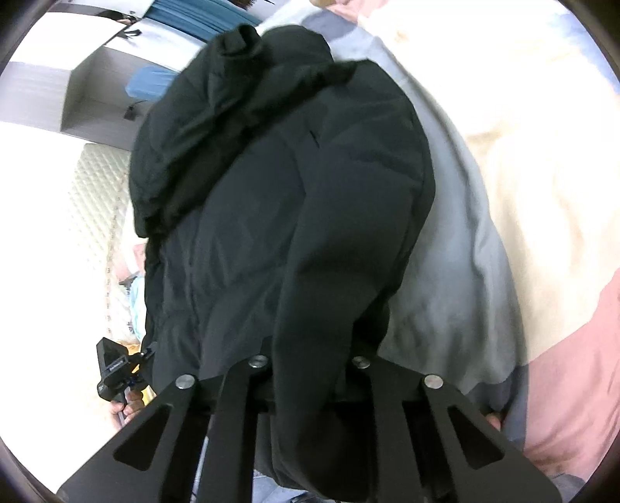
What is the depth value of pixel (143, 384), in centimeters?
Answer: 33.5
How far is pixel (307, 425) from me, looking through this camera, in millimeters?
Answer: 64
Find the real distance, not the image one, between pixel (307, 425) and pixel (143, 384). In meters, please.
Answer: 0.465
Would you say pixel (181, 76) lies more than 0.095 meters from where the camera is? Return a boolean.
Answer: true
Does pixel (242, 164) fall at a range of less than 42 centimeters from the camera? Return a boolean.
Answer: true
